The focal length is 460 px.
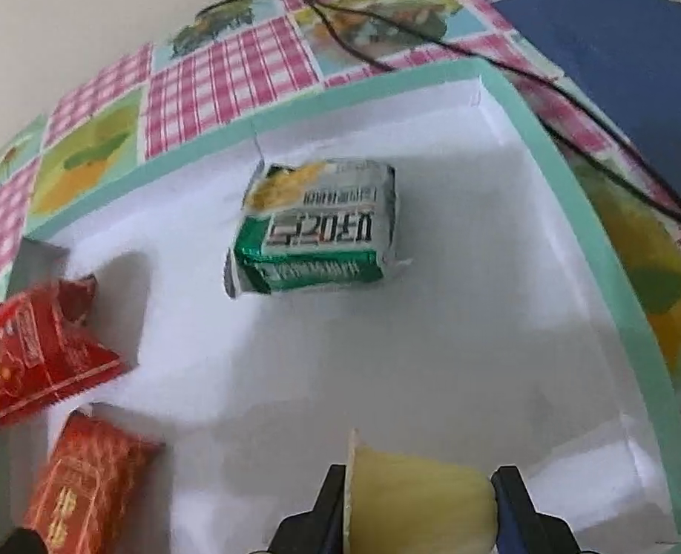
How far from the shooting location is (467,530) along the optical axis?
0.090 m

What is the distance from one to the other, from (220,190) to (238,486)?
5.93 inches

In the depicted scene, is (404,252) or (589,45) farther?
(589,45)

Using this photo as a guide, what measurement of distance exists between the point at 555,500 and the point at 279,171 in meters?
0.172

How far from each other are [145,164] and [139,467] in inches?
6.19

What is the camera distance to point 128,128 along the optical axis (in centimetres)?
30.6

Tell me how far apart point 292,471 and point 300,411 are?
0.076 ft

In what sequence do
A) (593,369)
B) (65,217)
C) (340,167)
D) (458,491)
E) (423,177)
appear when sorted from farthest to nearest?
(65,217)
(423,177)
(340,167)
(593,369)
(458,491)

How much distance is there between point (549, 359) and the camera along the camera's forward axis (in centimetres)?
14.9

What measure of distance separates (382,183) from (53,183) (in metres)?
0.283

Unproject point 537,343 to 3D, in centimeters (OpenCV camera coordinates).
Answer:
(7.1, 2.3, 15.4)

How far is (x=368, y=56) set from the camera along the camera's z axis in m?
0.270

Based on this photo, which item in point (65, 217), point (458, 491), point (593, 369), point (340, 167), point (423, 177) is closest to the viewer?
point (458, 491)

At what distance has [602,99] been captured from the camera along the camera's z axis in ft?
0.706

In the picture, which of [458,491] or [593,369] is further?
[593,369]

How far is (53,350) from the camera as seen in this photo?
0.179m

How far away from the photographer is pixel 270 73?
28.8 cm

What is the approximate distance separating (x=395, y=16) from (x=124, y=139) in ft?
0.690

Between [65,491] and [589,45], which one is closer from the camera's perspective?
[65,491]

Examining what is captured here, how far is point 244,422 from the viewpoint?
170mm

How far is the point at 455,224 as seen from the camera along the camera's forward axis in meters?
0.189

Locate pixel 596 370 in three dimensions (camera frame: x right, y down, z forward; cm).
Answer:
(9.0, 3.1, 14.1)

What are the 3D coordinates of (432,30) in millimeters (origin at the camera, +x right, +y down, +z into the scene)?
(54, -170, 274)
